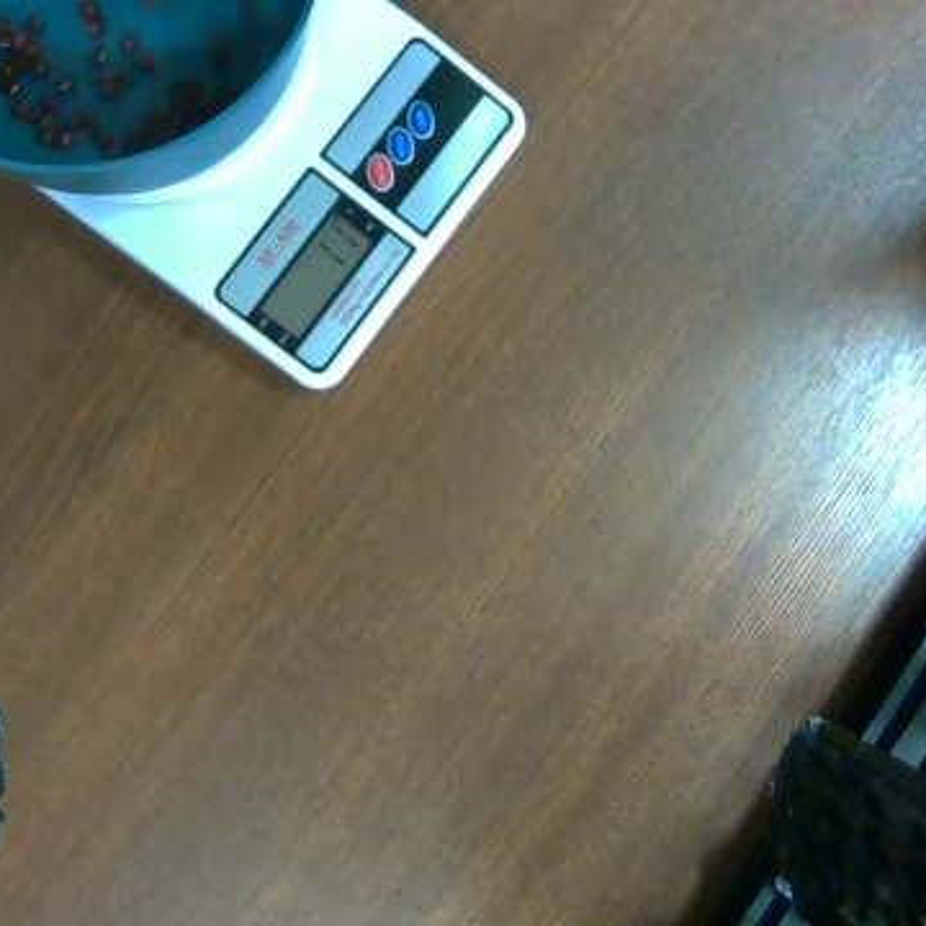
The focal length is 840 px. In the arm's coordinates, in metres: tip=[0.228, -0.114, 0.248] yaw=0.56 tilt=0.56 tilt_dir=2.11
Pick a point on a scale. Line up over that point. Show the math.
Scale: pixel (294, 240)
Where the gripper would land: (391, 609)
Gap right in the image ≈ -0.042 m
Gap up in the image ≈ 0.151 m
Image right, in the arm's axes = (cos(yaw), sin(yaw)) = (cos(0.56), sin(0.56)) = (0.847, 0.531)
Image up, in the arm's axes = (-sin(yaw), cos(yaw)) = (-0.531, 0.847)
Move = gap right × image right + gap up × image up = -0.042 × (0.847, 0.531) + 0.151 × (-0.531, 0.847) = (-0.116, 0.106) m
Goal = tip + move = (0.228, -0.114) + (-0.116, 0.106) = (0.112, -0.008) m
Distance to move = √((-0.116)² + 0.106²) = 0.157 m
Lined up before moving (within 0.02 m)? 0.157 ≥ 0.02, so no
